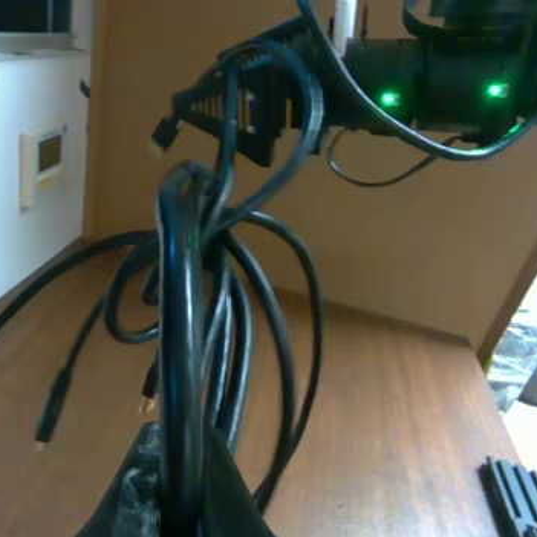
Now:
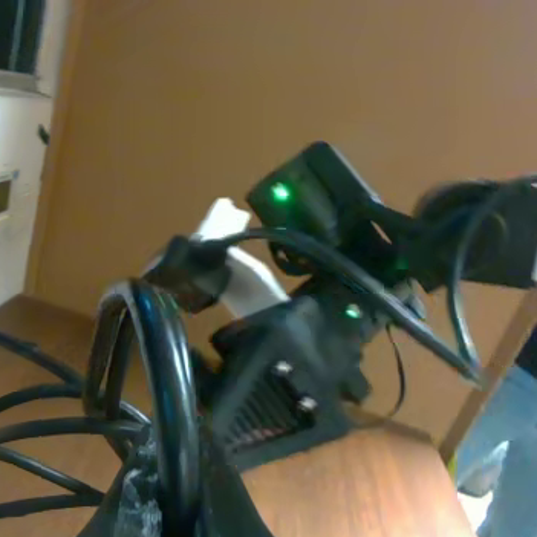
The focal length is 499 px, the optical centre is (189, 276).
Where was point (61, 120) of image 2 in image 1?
[99, 72]
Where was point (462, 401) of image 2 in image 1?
[499, 305]
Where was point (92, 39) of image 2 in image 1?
out of view
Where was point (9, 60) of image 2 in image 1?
[47, 22]
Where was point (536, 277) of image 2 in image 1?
moved
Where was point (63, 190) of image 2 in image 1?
[108, 138]
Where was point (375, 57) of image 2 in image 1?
out of view
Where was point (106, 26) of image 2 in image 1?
out of view
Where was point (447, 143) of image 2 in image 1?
hidden
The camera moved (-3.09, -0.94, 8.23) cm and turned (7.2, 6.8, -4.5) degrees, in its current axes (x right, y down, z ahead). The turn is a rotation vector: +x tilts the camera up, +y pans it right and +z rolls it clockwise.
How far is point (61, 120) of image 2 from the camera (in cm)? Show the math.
Same point in image 1: (99, 72)
Lens distortion: small
Without the rotation = (99, 72) rotated by (-7.2, -6.8, 4.5) degrees = (55, 129)
Shift in y = 129 - 120 = 9 px, too small to triangulate
Estimated depth ~ 86.9 cm
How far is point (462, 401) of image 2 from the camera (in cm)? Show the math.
Same point in image 1: (499, 305)
Lens distortion: small
Without the rotation = (499, 305) rotated by (-7.2, -6.8, 4.5) degrees = (421, 386)
Shift in x = 421 - 462 = -41 px
Pixels from centre = 421 - 189 = 232 px
Depth = (focal length * move right - pixels from centre * move ahead) / shift = (499 * (-3.09) - 232 * 8.23) / (-41) = (-1541.91 - 1909.36) / (-41) = -3451.27 / (-41) = 84.2 cm
